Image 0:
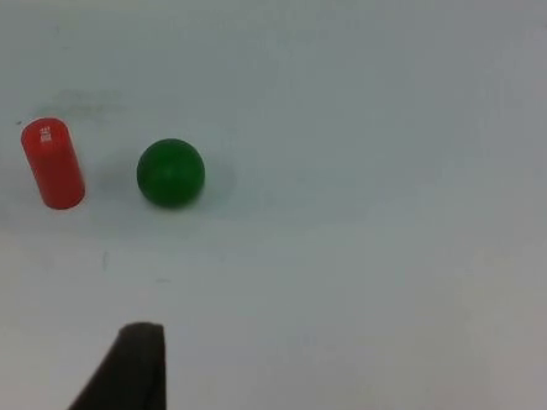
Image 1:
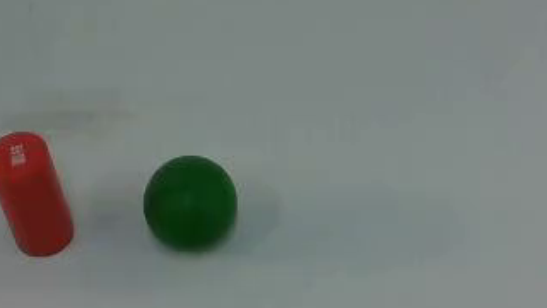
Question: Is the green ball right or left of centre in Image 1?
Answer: left

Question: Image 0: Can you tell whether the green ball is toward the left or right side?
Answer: left

